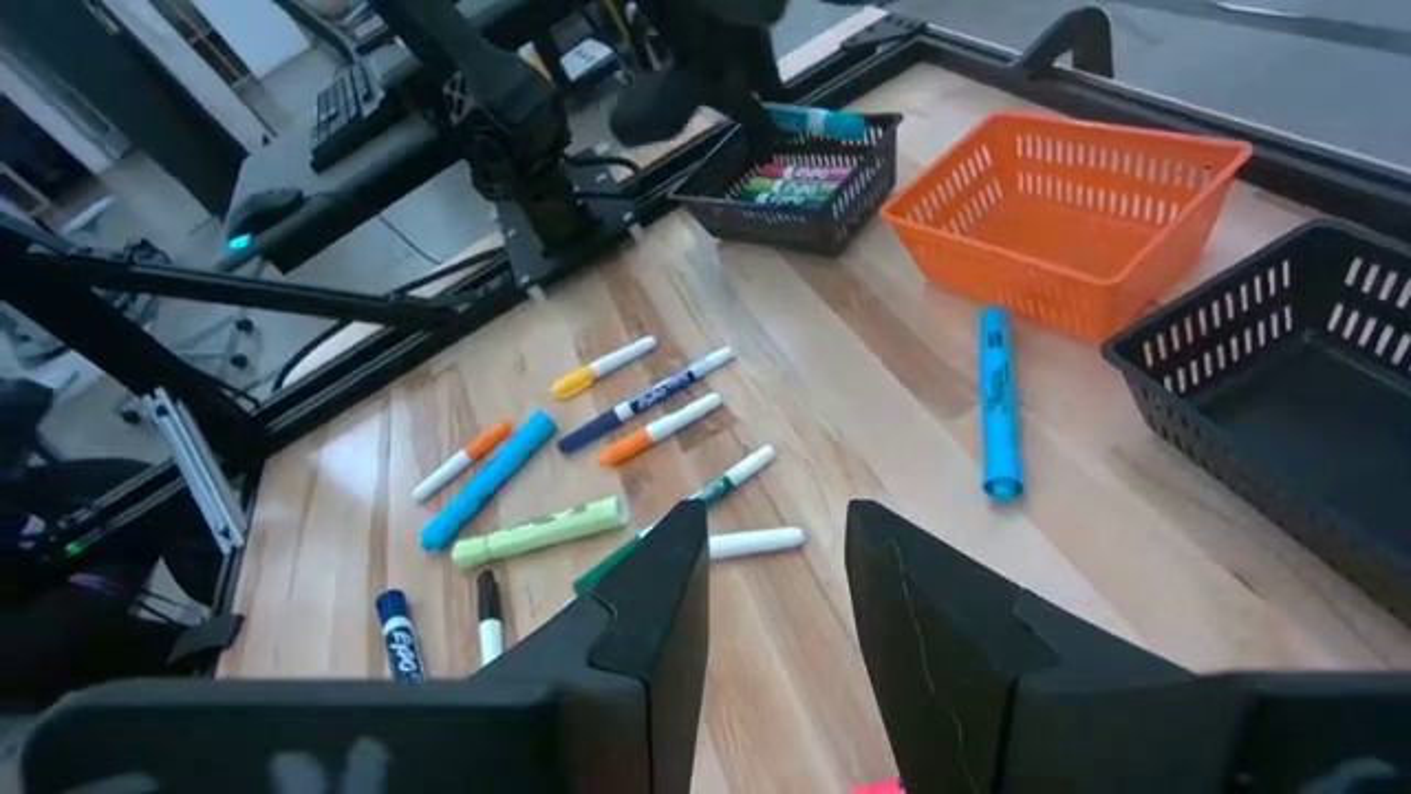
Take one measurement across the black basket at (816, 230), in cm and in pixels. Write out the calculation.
Physical size: about 16.8 cm
Edges: (680, 185), (891, 185)
Apparent size = 891 - 680 = 211 px
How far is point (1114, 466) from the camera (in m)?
0.326
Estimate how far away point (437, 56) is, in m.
0.543
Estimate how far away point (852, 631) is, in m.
0.325
